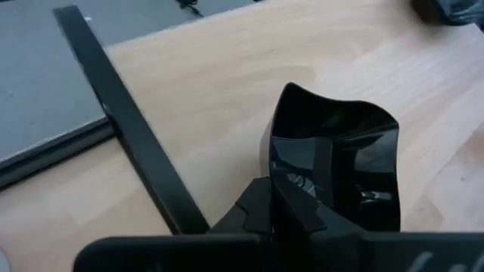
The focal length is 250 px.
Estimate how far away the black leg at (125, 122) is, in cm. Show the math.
Real size ≈ 1.5 cm
Endpoints: (116, 128), (140, 113)
Apparent size = √((140 - 116)² + (128 - 113)²) = 28 px
Distance from the camera = focal length × real size / apparent size = 250 × 1.5 / 28 = 13.4 cm
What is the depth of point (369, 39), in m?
0.211
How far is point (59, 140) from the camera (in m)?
0.247
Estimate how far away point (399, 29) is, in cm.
22.8
